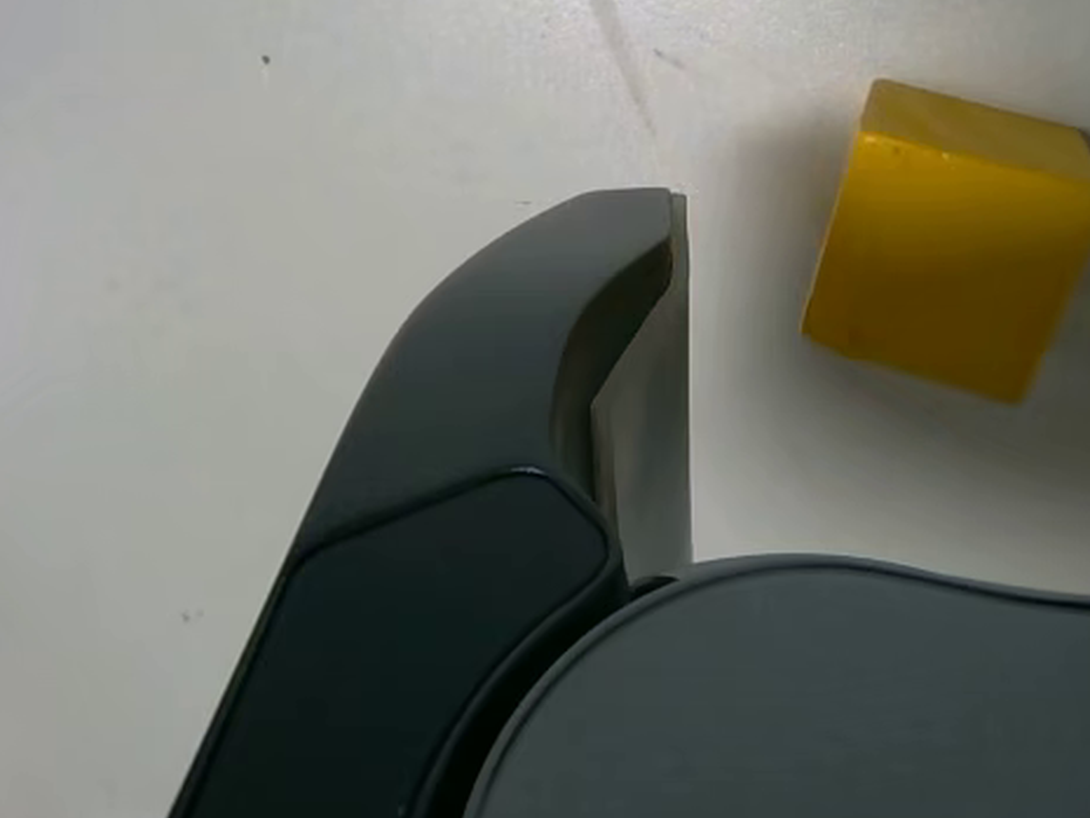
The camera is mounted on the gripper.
### Tell me if the yellow cube at [971, 207] would slide into a 8.3 cm opening without touching the sides.
Yes

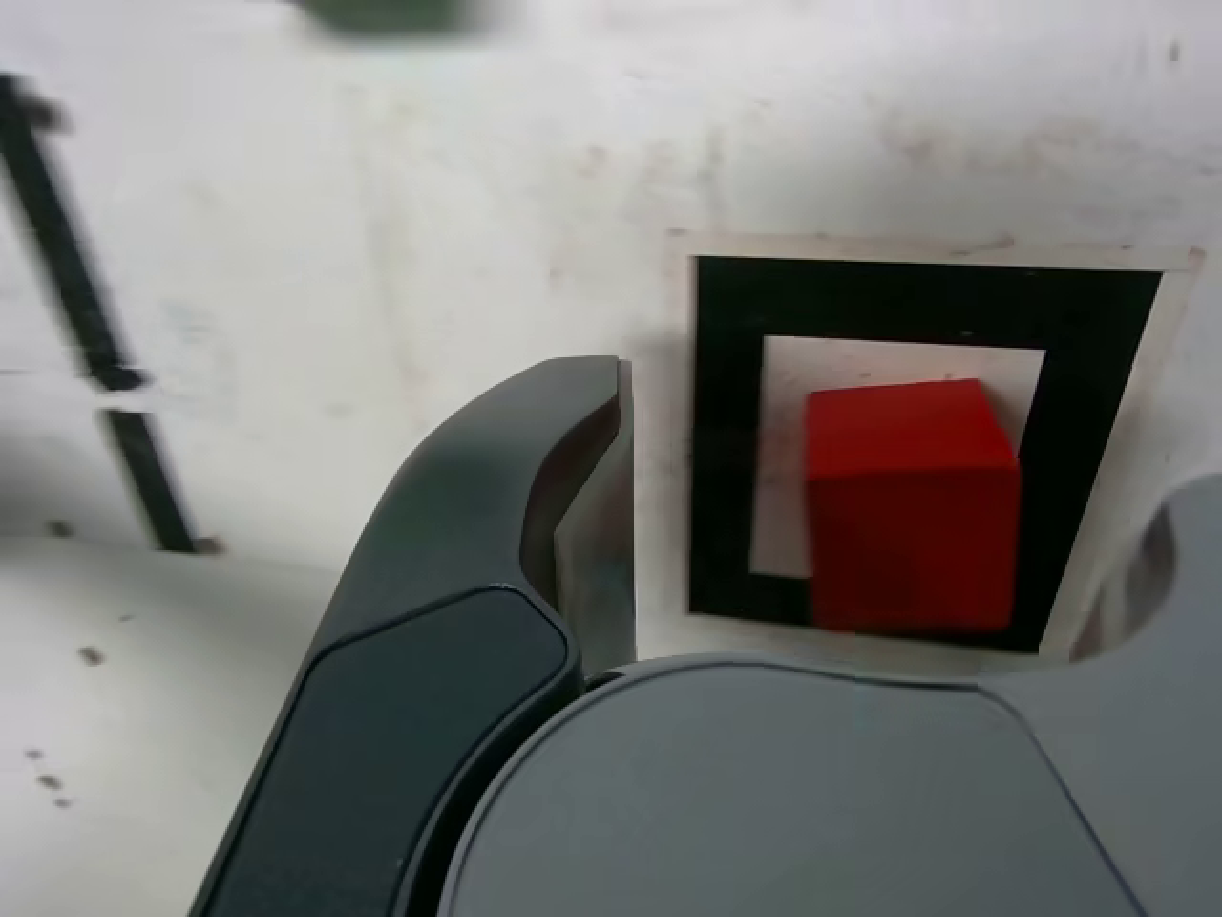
### Tell me if the red cube at [909, 463] would slide into a 2 cm opening without touching the sides.
No

